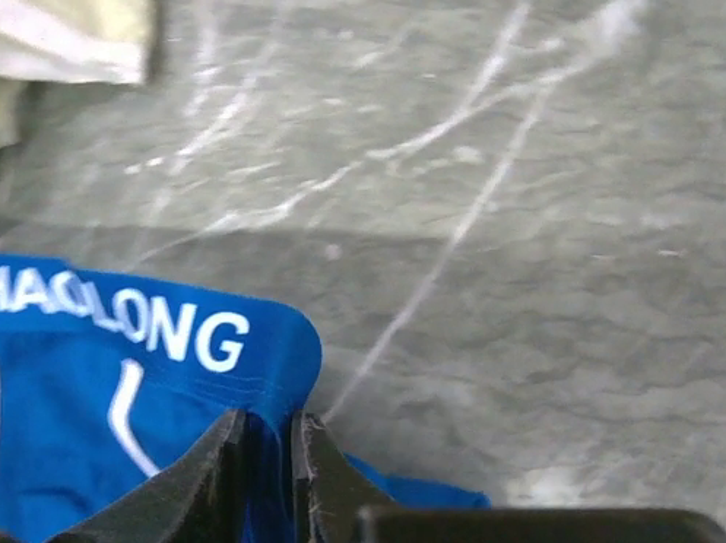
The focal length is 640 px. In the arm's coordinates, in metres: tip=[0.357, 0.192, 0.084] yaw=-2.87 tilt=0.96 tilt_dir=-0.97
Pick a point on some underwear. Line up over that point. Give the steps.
Underwear: pixel (24, 378)
Going straight down, the gripper lands at: (370, 405)
Gap right in the image ≈ -0.145 m
Gap up in the image ≈ 0.006 m
Image right, in the arm's axes = (cos(yaw), sin(yaw)) = (cos(-2.87), sin(-2.87)) = (-0.963, -0.268)
Image up, in the arm's axes = (-sin(yaw), cos(yaw)) = (0.268, -0.963)
Move = gap right × image right + gap up × image up = -0.145 × (-0.963, -0.268) + 0.006 × (0.268, -0.963) = (0.141, 0.033) m
Target = tip + move = (0.357, 0.192) + (0.141, 0.033) = (0.498, 0.225) m
Length of the move = √(0.141² + 0.033²) = 0.145 m
Lined up before moving (within 0.02 m)? 0.145 ≥ 0.02, so no
